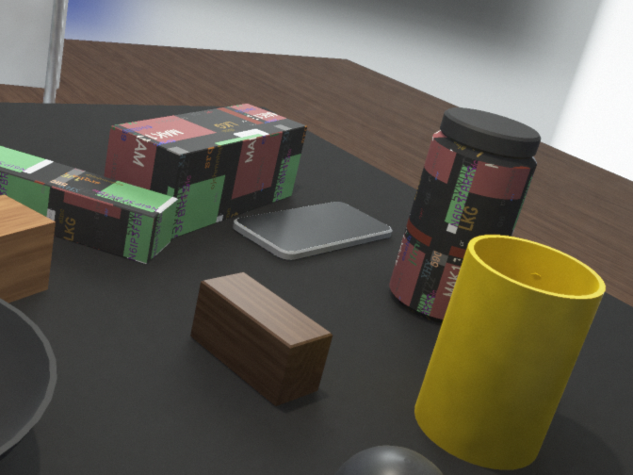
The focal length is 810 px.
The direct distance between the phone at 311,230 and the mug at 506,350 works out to 29 cm.
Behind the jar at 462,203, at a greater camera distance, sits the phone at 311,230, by 13 cm.
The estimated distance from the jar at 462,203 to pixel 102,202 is 25 cm.
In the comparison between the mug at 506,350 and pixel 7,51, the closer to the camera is the mug at 506,350.
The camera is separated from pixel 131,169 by 62 cm.
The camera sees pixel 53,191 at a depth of 57 cm.
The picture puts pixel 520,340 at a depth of 42 cm.
